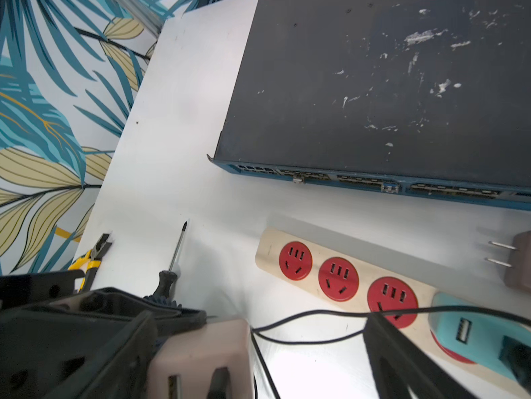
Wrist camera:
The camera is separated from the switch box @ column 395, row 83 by 22 centimeters.
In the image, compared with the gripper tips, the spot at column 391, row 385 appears lower.
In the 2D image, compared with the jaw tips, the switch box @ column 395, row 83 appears higher.
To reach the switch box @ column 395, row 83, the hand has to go right.
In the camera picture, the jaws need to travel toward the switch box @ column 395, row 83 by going up.
